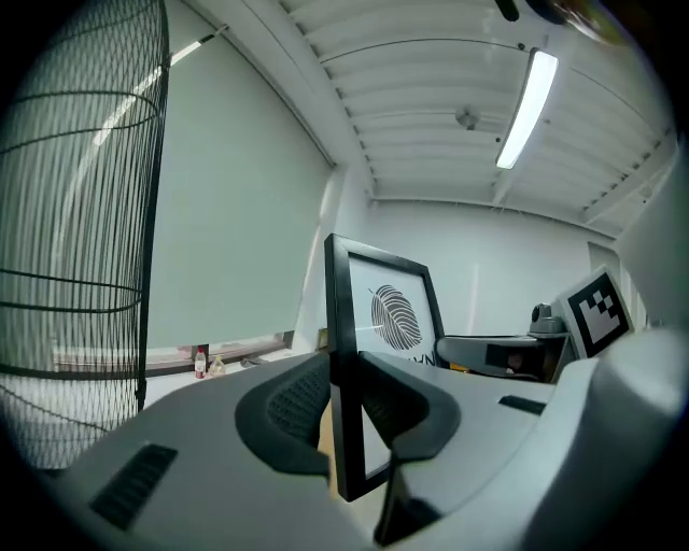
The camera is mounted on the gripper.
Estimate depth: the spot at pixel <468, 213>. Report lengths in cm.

242.7 cm.

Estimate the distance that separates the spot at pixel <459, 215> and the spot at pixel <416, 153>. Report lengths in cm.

136.0 cm.

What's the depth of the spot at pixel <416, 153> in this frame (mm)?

1906 mm.

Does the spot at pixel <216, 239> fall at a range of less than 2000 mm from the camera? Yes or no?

Yes.

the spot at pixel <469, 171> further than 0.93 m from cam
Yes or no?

Yes.

